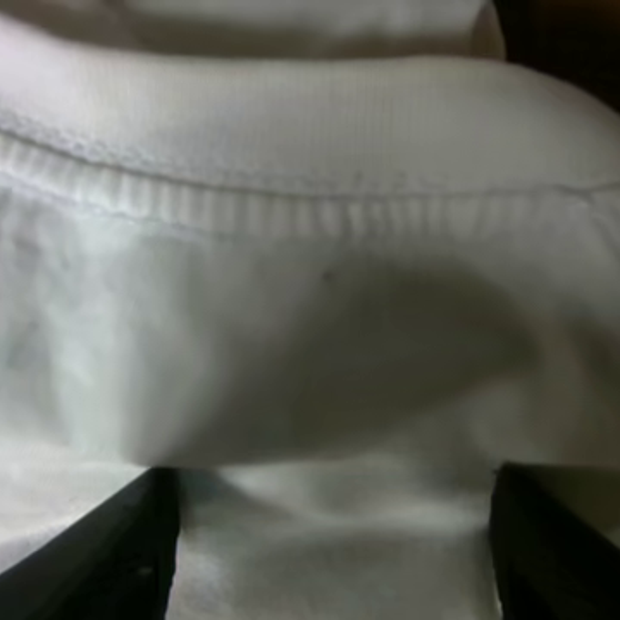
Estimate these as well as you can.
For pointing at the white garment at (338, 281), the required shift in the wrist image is up.
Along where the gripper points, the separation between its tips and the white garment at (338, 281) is 11 mm.
